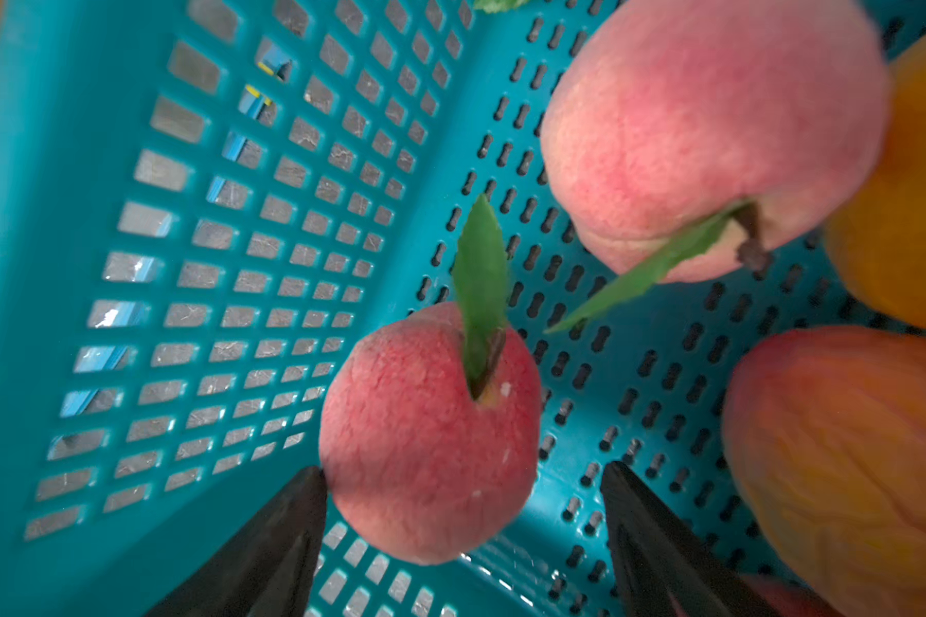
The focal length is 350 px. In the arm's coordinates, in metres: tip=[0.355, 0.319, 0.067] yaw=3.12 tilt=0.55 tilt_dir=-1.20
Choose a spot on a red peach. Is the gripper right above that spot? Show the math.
Red peach: at (429, 457)
Where the gripper would land: (464, 495)
Error right in the picture: about -0.006 m
Error up in the picture: about 0.015 m
Picture right, in the arm's axes = (cos(yaw), sin(yaw)) = (cos(3.12), sin(3.12)) = (-1.000, 0.022)
Picture up, in the arm's axes = (-sin(yaw), cos(yaw)) = (-0.022, -1.000)
Move = error right * picture right + error up * picture up = -0.006 * (-1.000, 0.022) + 0.015 * (-0.022, -1.000) = (0.006, -0.015) m
New position = tip + move = (0.355, 0.319) + (0.006, -0.015) = (0.361, 0.304) m
Distance to move = sqrt(0.006^2 + (-0.015)^2) = 0.016 m
Lined up (within 0.02 m)? 0.016 < 0.02, so yes
